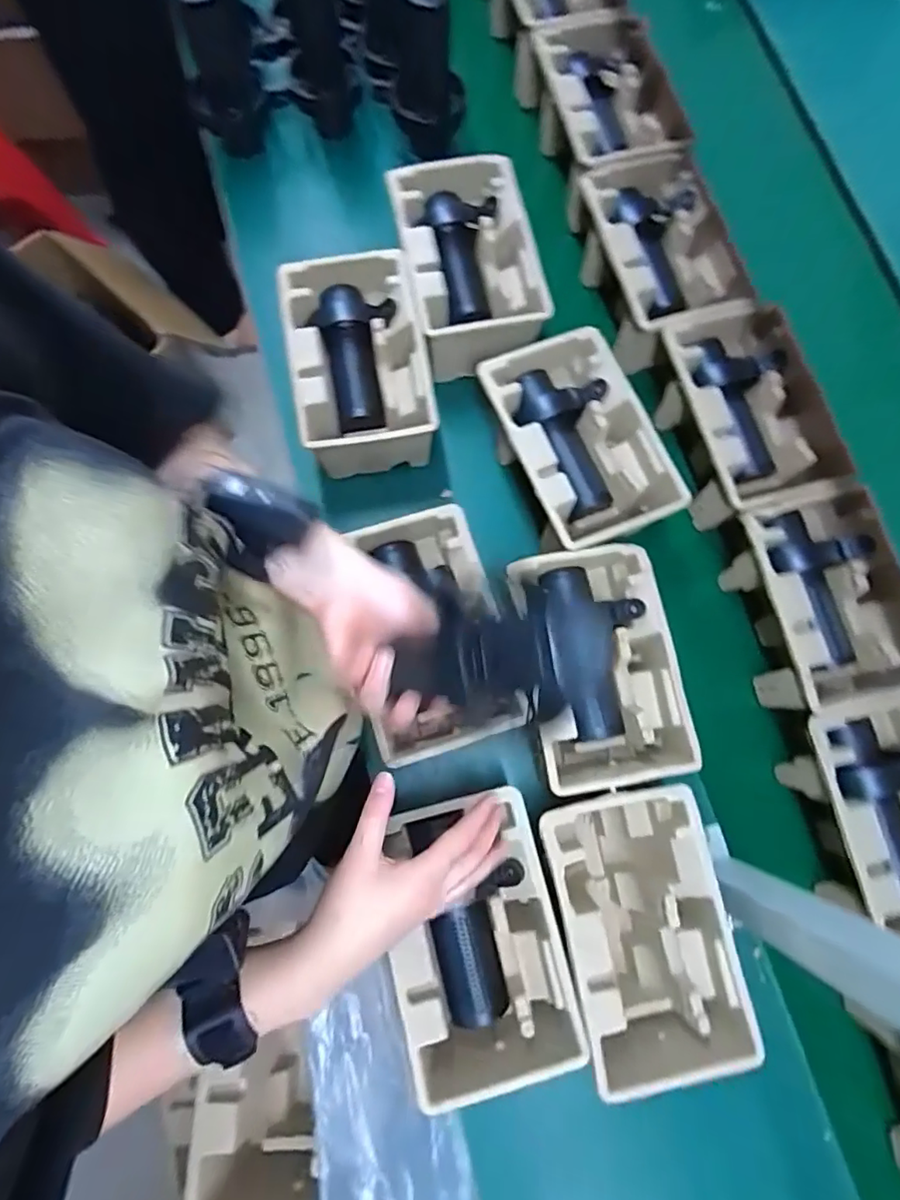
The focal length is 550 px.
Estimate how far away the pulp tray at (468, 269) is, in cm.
66.2
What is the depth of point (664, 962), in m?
0.469
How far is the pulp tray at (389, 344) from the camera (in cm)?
63.2
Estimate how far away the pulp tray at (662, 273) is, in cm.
65.9
